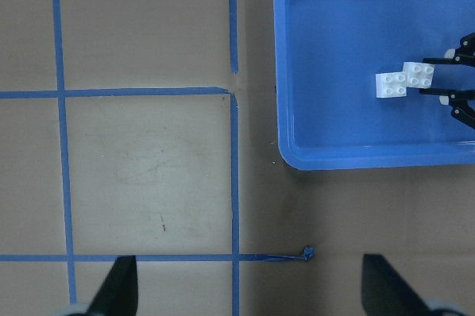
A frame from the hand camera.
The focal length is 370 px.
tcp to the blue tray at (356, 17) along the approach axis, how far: That'd be 352 mm.
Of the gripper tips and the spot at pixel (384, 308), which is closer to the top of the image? The gripper tips are nearer the top of the image than the spot at pixel (384, 308).
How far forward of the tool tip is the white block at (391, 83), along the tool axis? Close to 330 mm.
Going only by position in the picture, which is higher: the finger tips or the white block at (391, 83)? In the picture, the white block at (391, 83) appears higher than the finger tips.
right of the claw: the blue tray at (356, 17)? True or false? true
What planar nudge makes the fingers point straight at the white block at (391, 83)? 203 mm right and 77 mm up in the gripper frame.
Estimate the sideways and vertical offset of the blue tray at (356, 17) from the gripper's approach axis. The alignment correction needed for the blue tray at (356, 17) in the gripper's frame is 162 mm right and 164 mm up.
